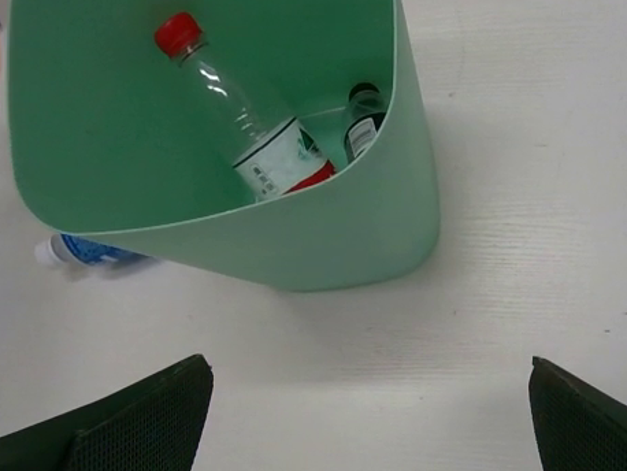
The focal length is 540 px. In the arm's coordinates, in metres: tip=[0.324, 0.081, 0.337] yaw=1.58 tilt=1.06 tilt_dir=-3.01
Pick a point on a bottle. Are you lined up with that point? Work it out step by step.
Bottle: pixel (260, 136)
Where the gripper would land if lowered vertically: (466, 385)
Error right in the picture ≈ -0.132 m
Error up in the picture ≈ 0.175 m
Picture right, in the arm's axes = (cos(yaw), sin(yaw)) = (cos(1.58), sin(1.58)) = (-0.009, 1.000)
Picture up, in the arm's axes = (-sin(yaw), cos(yaw)) = (-1.000, -0.009)
Move = error right × picture right + error up × picture up = -0.132 × (-0.009, 1.000) + 0.175 × (-1.000, -0.009) = (-0.174, -0.134) m
Goal = tip + move = (0.324, 0.081) + (-0.174, -0.134) = (0.150, -0.053) m
Distance to move = √((-0.174)² + (-0.134)²) = 0.220 m
Lined up (within 0.02 m)? 0.220 ≥ 0.02, so no
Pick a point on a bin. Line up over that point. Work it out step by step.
Bin: pixel (118, 166)
Where the gripper would land if lowered vertically: (466, 385)
Error right in the picture ≈ -0.197 m
Error up in the picture ≈ 0.133 m
Picture right, in the arm's axes = (cos(yaw), sin(yaw)) = (cos(1.58), sin(1.58)) = (-0.009, 1.000)
Picture up, in the arm's axes = (-sin(yaw), cos(yaw)) = (-1.000, -0.009)
Move = error right × picture right + error up × picture up = -0.197 × (-0.009, 1.000) + 0.133 × (-1.000, -0.009) = (-0.131, -0.198) m
Goal = tip + move = (0.324, 0.081) + (-0.131, -0.198) = (0.193, -0.117) m
Distance to move = √((-0.131)² + (-0.198)²) = 0.237 m
Already lined up (within 0.02 m)? 0.237 ≥ 0.02, so no
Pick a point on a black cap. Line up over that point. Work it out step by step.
Black cap: pixel (357, 88)
Where the gripper would land if lowered vertically: (466, 385)
Error right in the picture ≈ -0.089 m
Error up in the picture ≈ 0.264 m
Picture right, in the arm's axes = (cos(yaw), sin(yaw)) = (cos(1.58), sin(1.58)) = (-0.009, 1.000)
Picture up, in the arm's axes = (-sin(yaw), cos(yaw)) = (-1.000, -0.009)
Move = error right × picture right + error up × picture up = -0.089 × (-0.009, 1.000) + 0.264 × (-1.000, -0.009) = (-0.263, -0.091) m
Goal = tip + move = (0.324, 0.081) + (-0.263, -0.091) = (0.061, -0.010) m
Distance to move = √((-0.263)² + (-0.091)²) = 0.278 m
Already lined up (within 0.02 m)? 0.278 ≥ 0.02, so no
